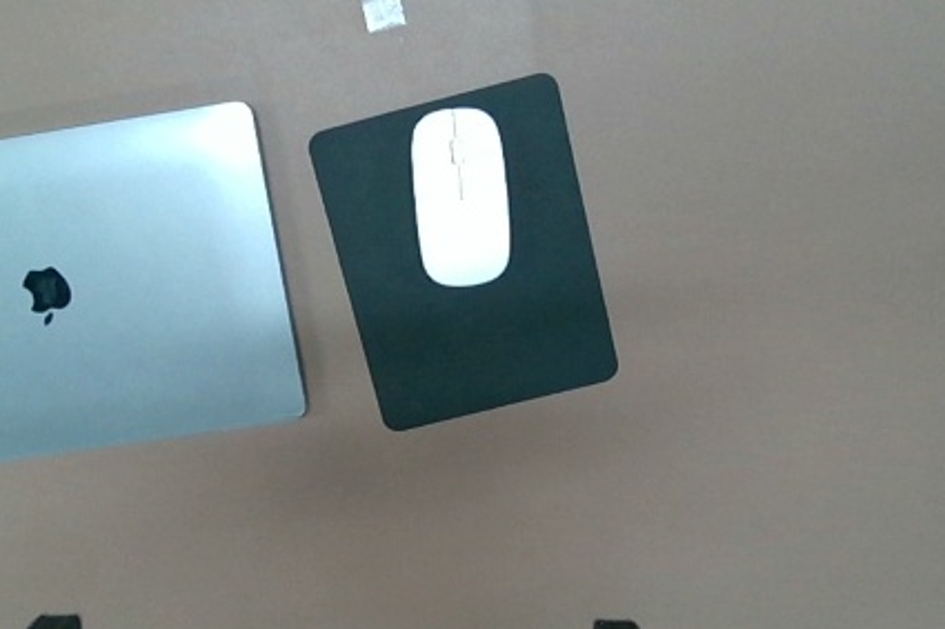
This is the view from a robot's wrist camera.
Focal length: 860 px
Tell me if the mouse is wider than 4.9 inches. no
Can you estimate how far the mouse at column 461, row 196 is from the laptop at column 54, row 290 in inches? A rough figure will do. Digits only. 11
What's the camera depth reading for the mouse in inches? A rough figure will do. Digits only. 22
